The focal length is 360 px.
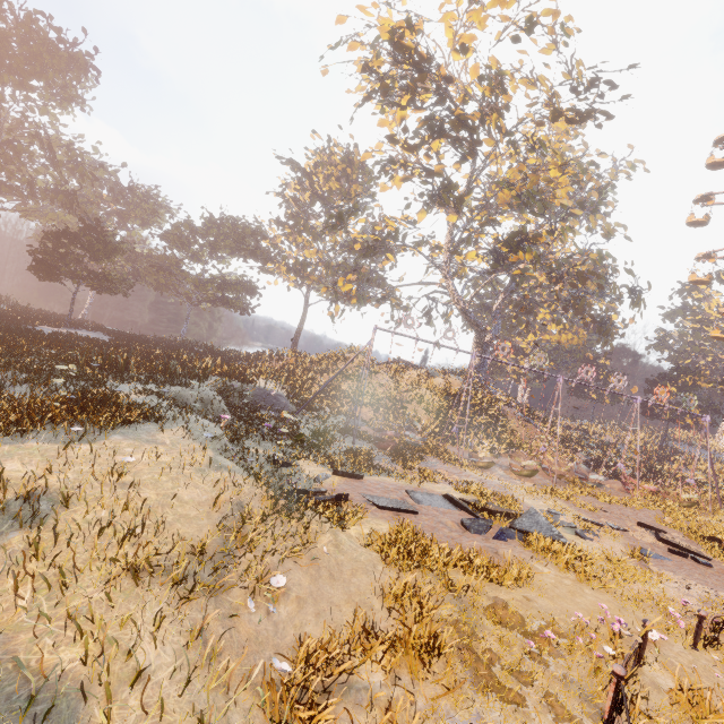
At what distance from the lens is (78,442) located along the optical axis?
7781 mm

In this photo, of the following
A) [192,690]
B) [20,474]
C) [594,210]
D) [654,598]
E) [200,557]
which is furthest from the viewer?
[594,210]

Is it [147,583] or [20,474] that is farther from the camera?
[20,474]

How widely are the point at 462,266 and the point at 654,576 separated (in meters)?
31.0

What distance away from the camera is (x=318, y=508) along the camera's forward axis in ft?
28.5

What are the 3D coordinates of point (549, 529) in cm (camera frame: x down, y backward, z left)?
(543, -1170, -605)

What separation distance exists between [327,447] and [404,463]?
138 inches

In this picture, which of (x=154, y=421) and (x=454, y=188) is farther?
(x=454, y=188)

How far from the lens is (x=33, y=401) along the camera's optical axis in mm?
8977

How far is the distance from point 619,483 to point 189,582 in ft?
104

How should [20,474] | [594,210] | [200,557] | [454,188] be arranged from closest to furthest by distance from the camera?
[200,557] < [20,474] < [454,188] < [594,210]

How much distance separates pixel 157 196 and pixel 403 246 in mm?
40290

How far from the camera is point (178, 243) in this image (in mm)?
46031

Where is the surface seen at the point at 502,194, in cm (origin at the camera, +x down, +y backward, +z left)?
(-1317, -2838, -1104)

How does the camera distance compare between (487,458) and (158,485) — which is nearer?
(158,485)

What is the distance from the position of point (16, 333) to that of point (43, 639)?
20.5 m

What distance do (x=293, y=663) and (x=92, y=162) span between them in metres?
53.1

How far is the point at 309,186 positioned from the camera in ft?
164

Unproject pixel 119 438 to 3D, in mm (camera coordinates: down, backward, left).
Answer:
(1800, -8531, 5719)

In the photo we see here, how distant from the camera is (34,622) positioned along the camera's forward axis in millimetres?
3951

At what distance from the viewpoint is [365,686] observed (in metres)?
4.61

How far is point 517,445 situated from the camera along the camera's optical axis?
1119 inches

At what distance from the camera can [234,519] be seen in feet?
22.1
